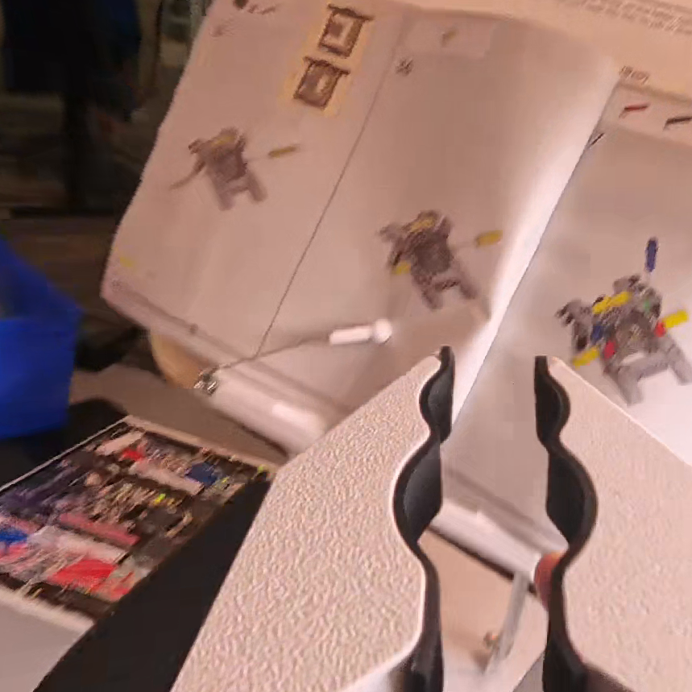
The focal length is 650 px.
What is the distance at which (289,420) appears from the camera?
1.020 feet

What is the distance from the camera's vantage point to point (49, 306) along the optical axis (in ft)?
1.89

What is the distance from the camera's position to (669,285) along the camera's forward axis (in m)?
0.24

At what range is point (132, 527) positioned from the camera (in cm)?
48.2

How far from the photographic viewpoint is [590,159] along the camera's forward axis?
0.27 metres

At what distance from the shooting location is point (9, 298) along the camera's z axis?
618mm
